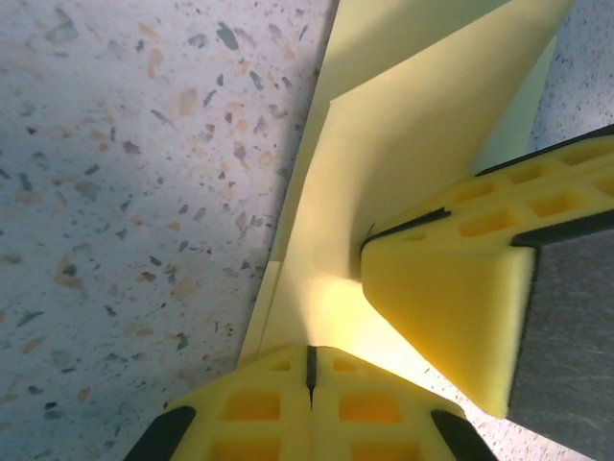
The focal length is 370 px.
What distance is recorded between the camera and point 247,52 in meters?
0.073

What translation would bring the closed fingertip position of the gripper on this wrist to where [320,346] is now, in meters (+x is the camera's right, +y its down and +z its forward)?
(0.002, -0.004, 0.004)

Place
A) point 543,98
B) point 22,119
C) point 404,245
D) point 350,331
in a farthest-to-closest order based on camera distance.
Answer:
1. point 543,98
2. point 350,331
3. point 404,245
4. point 22,119

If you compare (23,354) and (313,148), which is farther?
(313,148)

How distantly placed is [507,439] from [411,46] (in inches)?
7.00

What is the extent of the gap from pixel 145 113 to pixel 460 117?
0.087 m

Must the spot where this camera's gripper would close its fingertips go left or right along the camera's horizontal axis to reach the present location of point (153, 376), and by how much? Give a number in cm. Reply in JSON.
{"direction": "left", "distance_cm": 3.2}

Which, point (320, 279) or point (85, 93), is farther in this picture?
point (320, 279)

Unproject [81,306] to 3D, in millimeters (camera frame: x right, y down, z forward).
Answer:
(-40, 14, 65)

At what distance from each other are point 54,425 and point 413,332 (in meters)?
0.071

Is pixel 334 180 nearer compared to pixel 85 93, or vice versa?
pixel 85 93

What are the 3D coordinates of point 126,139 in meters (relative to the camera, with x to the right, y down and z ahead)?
(-0.031, -0.016, 0.065)

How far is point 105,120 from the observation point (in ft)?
0.205

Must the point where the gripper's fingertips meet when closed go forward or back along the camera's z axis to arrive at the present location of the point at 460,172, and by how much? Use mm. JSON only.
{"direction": "forward", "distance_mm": 23}

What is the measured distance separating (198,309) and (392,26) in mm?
80

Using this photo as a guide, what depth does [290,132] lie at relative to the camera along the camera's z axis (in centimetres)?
8.2

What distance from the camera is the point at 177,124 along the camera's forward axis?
69mm

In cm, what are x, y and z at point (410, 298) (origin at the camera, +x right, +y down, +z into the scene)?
(2.1, 1.4, 7.8)

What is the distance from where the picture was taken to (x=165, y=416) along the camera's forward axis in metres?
0.062

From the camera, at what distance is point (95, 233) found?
6.5 centimetres

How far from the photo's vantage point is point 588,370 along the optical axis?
0.060 meters

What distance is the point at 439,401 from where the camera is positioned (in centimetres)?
6.5

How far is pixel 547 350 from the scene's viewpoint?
6.1cm

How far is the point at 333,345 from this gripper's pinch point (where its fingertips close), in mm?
9

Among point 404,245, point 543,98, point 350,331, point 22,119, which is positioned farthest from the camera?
point 543,98

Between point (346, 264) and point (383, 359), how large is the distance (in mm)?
36
